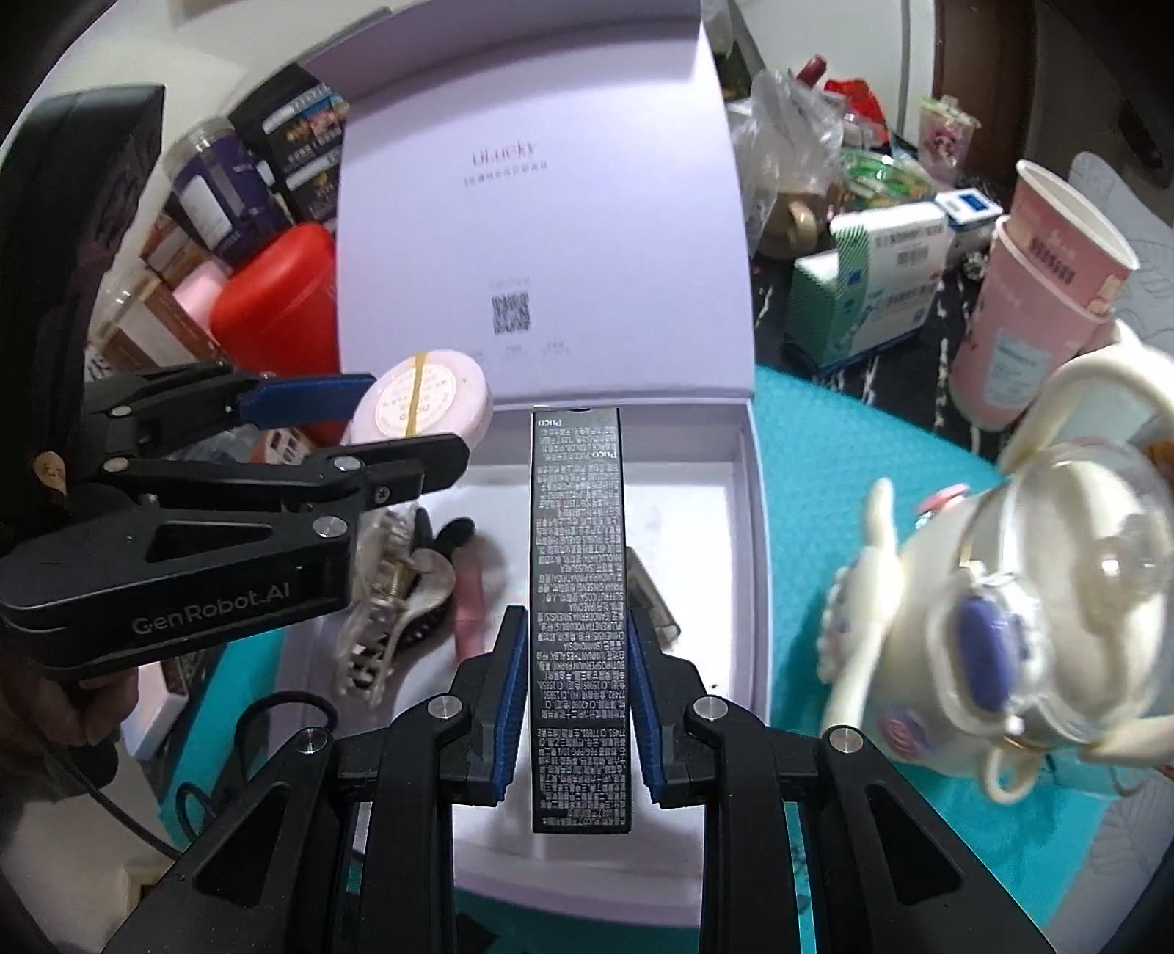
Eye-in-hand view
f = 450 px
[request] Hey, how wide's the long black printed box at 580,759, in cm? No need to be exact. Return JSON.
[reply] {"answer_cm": 2}
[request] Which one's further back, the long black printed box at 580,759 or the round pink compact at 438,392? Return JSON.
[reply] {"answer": "round pink compact"}
